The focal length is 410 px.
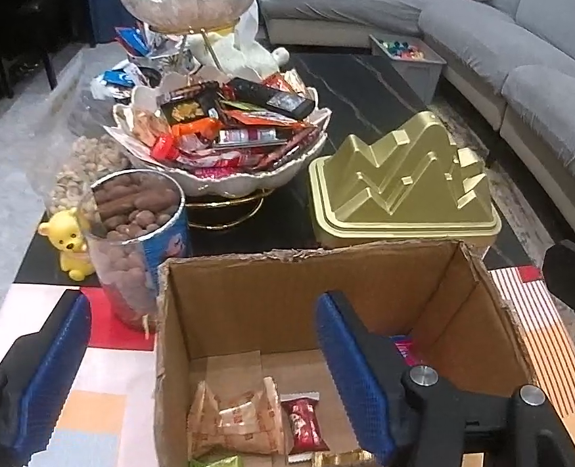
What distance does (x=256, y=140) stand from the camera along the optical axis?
1.471 feet

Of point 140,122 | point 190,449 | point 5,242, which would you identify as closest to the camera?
point 190,449

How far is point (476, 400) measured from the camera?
81 millimetres

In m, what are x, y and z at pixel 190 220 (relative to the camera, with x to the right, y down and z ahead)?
(-0.126, -0.016, 0.513)

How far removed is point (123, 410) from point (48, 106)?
35.0cm

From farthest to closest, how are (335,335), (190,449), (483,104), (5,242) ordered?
1. (483,104)
2. (5,242)
3. (190,449)
4. (335,335)

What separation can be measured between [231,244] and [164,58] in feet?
1.591

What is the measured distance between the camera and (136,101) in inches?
20.29

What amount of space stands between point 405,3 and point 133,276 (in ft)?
5.955

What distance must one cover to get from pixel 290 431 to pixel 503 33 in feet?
5.280

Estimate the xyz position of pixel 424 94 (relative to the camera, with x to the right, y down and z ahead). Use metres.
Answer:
(0.623, -0.584, 1.635)

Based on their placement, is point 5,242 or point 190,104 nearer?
point 190,104

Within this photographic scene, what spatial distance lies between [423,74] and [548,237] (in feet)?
2.809

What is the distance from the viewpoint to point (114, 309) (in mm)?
381

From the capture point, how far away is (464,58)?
1.337m

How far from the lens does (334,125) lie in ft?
2.326

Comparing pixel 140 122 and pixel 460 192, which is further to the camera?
pixel 140 122

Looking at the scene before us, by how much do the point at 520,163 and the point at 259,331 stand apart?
1.386 meters

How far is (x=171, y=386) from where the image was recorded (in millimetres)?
238

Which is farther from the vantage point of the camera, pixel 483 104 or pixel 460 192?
pixel 483 104

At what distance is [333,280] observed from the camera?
30.6 centimetres

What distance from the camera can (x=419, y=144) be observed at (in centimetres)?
35.9

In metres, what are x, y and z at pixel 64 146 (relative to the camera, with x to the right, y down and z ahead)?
(-0.270, -0.104, 0.429)
